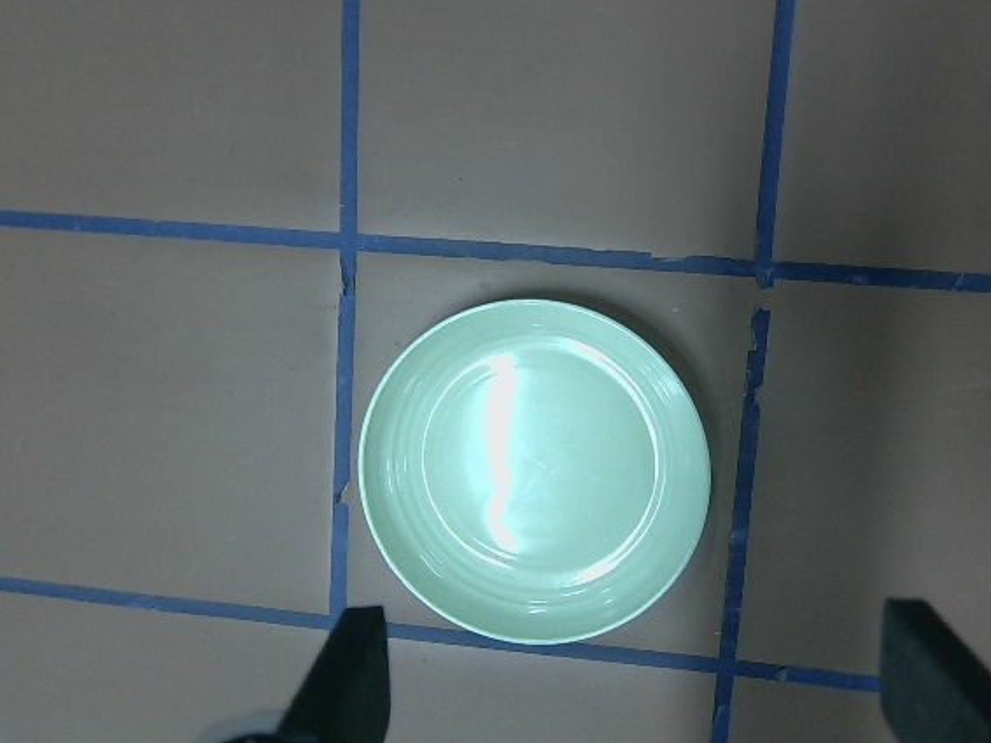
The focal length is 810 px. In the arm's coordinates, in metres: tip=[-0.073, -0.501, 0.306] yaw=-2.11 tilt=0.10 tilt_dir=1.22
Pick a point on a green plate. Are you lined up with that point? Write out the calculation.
Green plate: pixel (536, 468)
Where the gripper would land: (641, 364)
Gap right in the picture ≈ -0.062 m
Gap up in the picture ≈ -0.064 m
Picture right, in the arm's axes = (cos(yaw), sin(yaw)) = (cos(-2.11), sin(-2.11)) = (-0.513, -0.858)
Picture up, in the arm's axes = (-sin(yaw), cos(yaw)) = (0.858, -0.513)
Move = gap right × picture right + gap up × picture up = -0.062 × (-0.513, -0.858) + (-0.064) × (0.858, -0.513) = (-0.023, 0.086) m
Goal = tip + move = (-0.073, -0.501) + (-0.023, 0.086) = (-0.096, -0.415) m
Distance to move = √((-0.023)² + 0.086²) = 0.089 m
Lined up (within 0.02 m)? 0.089 ≥ 0.02, so no
